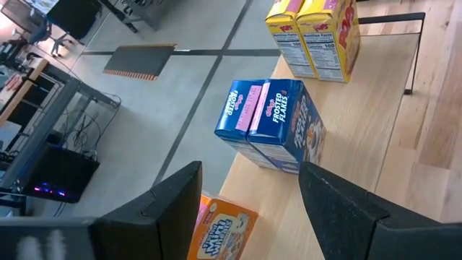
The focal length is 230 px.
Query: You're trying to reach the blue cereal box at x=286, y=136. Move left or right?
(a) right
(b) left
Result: (a)
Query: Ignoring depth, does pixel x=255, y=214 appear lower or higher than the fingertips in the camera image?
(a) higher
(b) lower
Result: (b)
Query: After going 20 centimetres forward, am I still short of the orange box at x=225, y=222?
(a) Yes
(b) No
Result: (b)
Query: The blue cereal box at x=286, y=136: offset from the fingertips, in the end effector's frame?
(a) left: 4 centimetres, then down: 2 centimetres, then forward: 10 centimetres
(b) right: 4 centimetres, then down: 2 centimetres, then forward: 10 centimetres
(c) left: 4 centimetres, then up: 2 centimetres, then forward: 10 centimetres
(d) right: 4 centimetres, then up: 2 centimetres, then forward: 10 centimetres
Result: (b)
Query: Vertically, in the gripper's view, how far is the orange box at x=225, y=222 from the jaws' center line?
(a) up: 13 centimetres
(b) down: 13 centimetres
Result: (b)
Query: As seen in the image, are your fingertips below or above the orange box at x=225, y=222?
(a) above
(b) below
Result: (a)
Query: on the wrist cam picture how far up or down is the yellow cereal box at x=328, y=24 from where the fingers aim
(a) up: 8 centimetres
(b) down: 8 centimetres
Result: (a)
